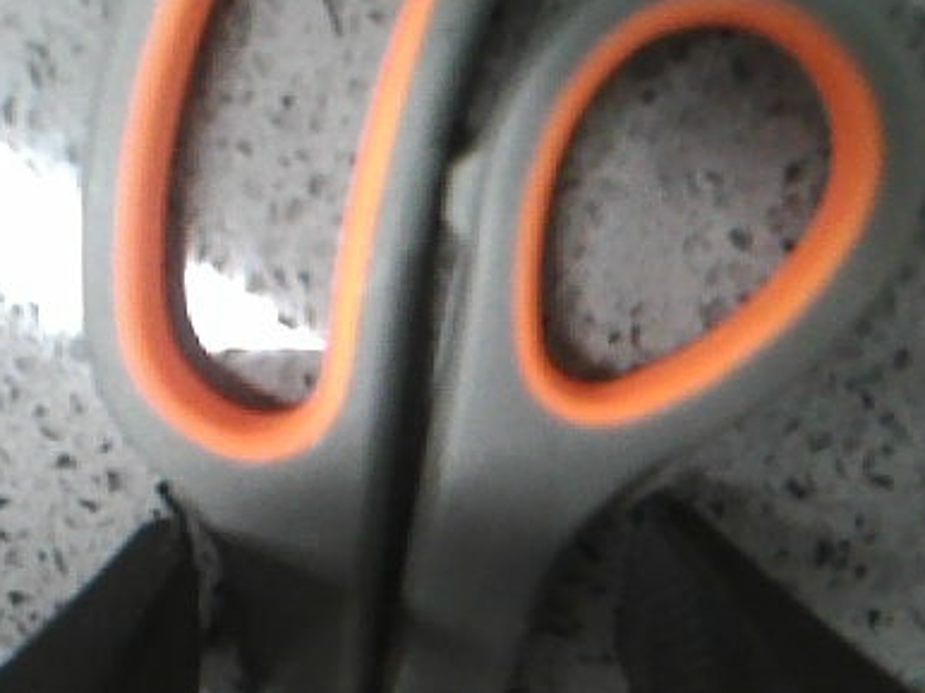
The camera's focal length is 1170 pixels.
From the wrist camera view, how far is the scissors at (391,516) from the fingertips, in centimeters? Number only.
0.9
